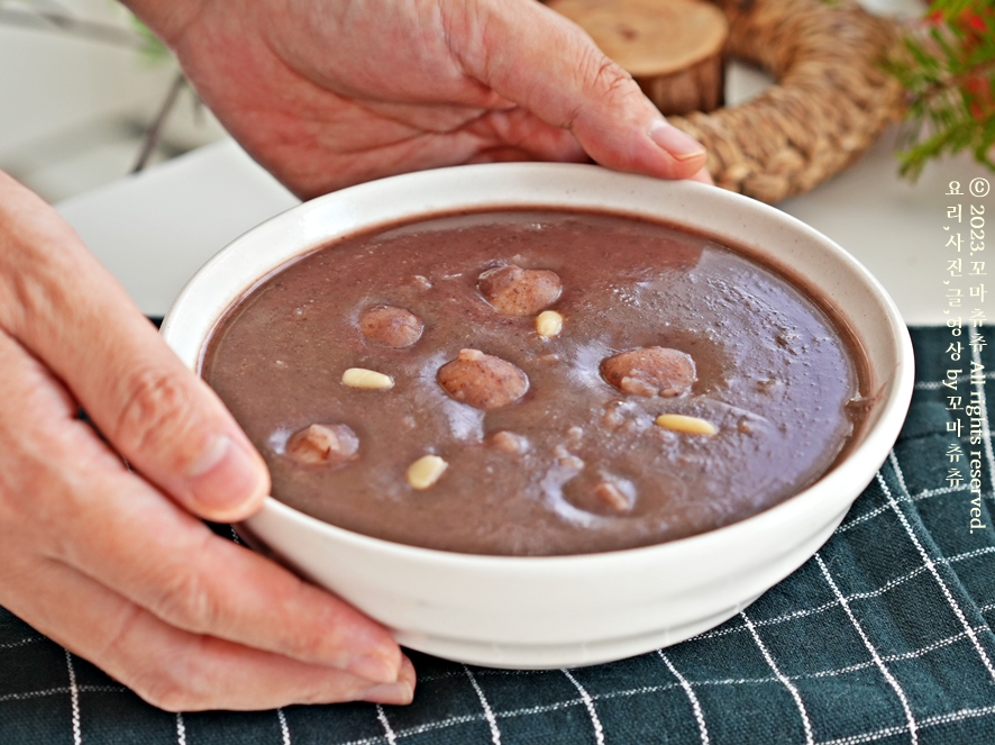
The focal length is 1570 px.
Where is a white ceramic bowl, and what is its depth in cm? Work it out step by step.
Location: (567, 585)
Opposite edges: (174, 350), (882, 462)
Span in the image = √((882 − 174)² + (462 − 350)²) = 717 px
Real span ≈ 16.8 cm
Depth = focal length × real span / span in the image = 1570 × 16.8 / 717 = 36.8 cm
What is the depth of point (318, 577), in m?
0.366
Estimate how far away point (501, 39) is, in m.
0.504
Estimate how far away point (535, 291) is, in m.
0.443
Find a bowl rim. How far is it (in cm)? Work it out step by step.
Location: (688, 545)
Opposite edges: (194, 275), (896, 427)
Span in the image = √((896 − 194)² + (427 − 275)²) = 718 px
Real span ≈ 17.2 cm
Depth = focal length × real span / span in the image = 1570 × 17.2 / 718 = 37.6 cm
